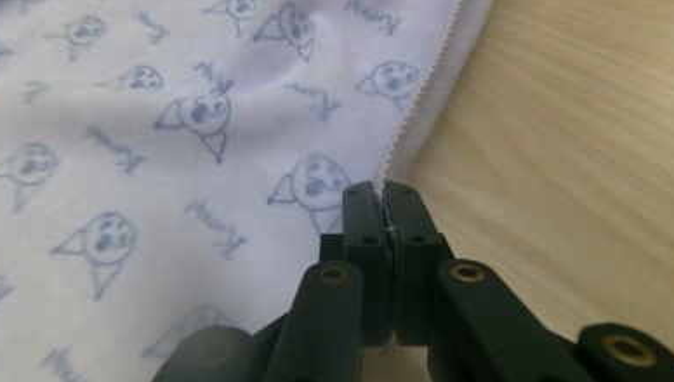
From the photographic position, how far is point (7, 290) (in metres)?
0.12

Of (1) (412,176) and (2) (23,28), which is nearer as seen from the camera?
(1) (412,176)

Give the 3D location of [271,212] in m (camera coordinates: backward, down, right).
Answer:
(-0.121, 0.007, -0.021)

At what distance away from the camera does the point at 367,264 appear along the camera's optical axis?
0.253ft

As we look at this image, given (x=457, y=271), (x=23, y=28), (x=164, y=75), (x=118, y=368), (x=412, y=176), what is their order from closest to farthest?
1. (x=457, y=271)
2. (x=118, y=368)
3. (x=412, y=176)
4. (x=164, y=75)
5. (x=23, y=28)

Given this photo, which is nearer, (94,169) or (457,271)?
(457,271)

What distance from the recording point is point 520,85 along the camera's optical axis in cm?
14.5

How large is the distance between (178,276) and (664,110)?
17.7 cm

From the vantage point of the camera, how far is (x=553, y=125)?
0.14 meters

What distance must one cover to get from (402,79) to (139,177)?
10.2 cm

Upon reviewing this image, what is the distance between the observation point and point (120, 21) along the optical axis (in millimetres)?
181

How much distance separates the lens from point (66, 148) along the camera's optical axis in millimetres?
151

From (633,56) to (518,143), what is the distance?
0.06 meters

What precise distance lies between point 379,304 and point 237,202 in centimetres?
6.7

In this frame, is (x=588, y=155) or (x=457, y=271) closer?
(x=457, y=271)

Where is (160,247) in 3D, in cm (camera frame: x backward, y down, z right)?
(-12.2, 1.8, -5.7)

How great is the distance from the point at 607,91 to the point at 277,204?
0.425ft

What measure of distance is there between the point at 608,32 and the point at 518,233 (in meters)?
0.10

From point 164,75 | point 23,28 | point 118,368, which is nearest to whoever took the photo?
point 118,368

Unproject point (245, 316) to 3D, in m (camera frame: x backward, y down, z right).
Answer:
(-0.105, 0.035, -0.025)

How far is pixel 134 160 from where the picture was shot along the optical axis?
0.469 ft

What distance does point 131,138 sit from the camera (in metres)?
0.15

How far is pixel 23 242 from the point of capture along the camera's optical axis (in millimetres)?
133
